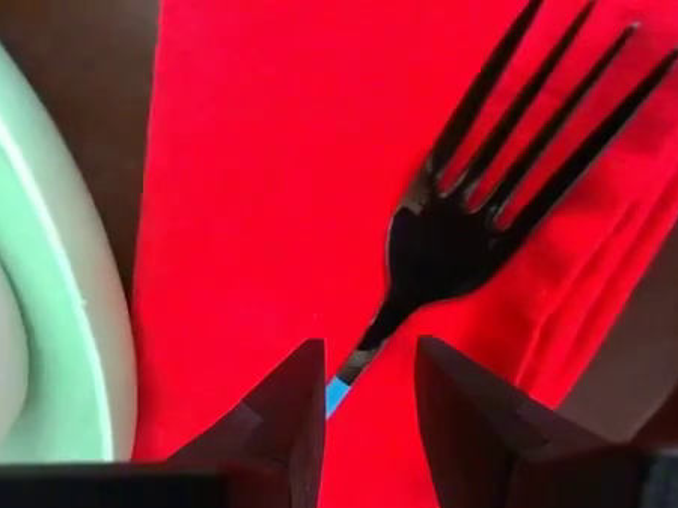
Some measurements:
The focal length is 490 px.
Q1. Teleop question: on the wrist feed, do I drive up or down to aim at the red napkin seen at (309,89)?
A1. Up.

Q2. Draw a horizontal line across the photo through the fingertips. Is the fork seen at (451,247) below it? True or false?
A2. False.

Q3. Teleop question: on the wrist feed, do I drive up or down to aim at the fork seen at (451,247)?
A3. Up.

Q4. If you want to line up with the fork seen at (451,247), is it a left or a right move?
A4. Right.

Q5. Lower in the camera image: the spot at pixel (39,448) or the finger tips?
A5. The spot at pixel (39,448).

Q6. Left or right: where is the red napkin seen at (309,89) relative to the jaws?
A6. Left.

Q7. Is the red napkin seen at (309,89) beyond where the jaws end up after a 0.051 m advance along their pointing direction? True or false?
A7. False.

